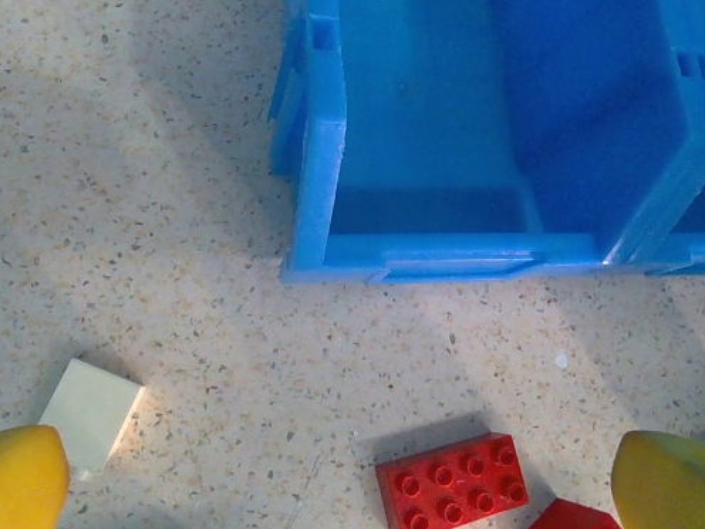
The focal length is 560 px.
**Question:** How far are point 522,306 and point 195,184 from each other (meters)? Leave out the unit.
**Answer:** 0.182

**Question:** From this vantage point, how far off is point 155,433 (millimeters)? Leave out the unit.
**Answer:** 240

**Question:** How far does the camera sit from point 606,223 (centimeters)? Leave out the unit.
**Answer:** 25.3

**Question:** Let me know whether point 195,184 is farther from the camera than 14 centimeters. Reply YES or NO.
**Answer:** YES

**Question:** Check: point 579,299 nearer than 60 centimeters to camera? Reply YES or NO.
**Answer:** YES

